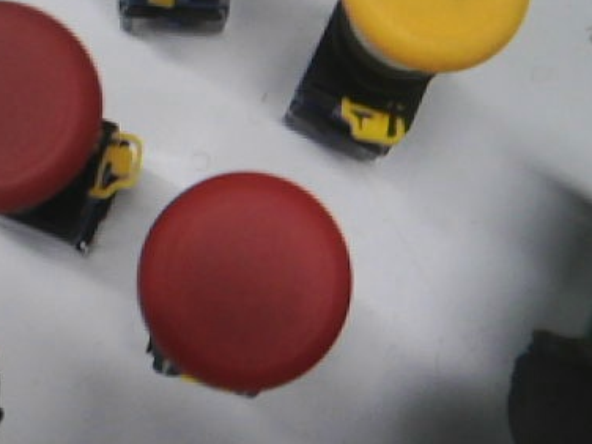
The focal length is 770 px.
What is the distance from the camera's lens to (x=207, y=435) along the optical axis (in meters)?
0.202

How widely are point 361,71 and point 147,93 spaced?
68mm

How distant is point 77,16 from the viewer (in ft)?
0.697

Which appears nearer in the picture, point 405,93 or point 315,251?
point 315,251

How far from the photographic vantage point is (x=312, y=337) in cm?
13.5

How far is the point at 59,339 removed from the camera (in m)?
0.199

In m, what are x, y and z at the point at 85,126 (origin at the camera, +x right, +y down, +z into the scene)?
(-0.037, -0.017, 0.135)

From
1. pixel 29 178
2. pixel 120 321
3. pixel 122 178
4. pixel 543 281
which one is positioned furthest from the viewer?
pixel 543 281

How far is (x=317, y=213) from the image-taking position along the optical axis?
139 mm

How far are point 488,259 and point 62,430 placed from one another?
0.409 ft

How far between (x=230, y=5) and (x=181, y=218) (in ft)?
0.345

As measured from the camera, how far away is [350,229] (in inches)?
8.54

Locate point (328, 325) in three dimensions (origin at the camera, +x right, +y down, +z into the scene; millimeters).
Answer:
(6, 18, 136)

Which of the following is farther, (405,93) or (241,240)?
(405,93)

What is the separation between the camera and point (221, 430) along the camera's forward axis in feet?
0.664

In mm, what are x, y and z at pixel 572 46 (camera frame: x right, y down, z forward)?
(83, -53, 237)

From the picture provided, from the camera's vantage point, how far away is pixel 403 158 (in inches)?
8.76

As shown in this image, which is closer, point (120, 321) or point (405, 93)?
point (405, 93)

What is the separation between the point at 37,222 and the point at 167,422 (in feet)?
0.210

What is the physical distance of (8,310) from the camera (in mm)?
198

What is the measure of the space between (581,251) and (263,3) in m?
0.116

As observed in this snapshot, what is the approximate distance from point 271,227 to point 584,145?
0.133 meters

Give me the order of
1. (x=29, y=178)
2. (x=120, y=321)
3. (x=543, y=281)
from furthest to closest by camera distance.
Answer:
(x=543, y=281), (x=120, y=321), (x=29, y=178)
